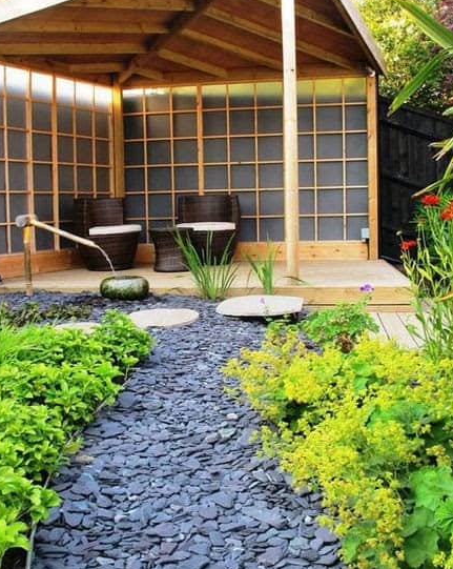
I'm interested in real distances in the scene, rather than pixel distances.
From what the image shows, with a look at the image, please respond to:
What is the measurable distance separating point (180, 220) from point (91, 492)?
597 cm

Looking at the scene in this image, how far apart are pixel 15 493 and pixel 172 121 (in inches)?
290

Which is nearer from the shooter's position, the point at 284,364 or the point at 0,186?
the point at 284,364

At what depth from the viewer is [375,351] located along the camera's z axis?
2516 millimetres

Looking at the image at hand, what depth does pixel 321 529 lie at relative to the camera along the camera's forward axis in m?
2.11

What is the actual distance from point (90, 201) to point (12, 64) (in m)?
1.49

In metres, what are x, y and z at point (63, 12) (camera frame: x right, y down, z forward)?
(-1.35, -2.25, 6.40)

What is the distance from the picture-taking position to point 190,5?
704 cm

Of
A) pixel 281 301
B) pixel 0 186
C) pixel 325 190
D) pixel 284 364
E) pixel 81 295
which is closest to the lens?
pixel 284 364

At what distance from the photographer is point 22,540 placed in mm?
1622

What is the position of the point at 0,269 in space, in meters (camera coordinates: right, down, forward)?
(-2.10, -0.14, 7.19)

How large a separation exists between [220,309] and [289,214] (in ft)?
4.14

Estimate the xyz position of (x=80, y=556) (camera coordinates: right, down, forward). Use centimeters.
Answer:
(-37, 69, 197)

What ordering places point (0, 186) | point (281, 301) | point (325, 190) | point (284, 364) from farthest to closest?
point (325, 190) → point (0, 186) → point (281, 301) → point (284, 364)

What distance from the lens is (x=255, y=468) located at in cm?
246

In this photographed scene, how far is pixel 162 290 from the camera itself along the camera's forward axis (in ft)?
19.3

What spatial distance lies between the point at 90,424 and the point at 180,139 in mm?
6456

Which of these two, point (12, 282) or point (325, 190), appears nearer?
point (12, 282)

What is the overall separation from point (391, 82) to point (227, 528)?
1184 centimetres

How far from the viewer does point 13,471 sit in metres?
1.88

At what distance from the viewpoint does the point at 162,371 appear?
11.2 ft

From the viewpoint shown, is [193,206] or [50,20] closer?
[50,20]

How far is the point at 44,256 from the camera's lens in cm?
778
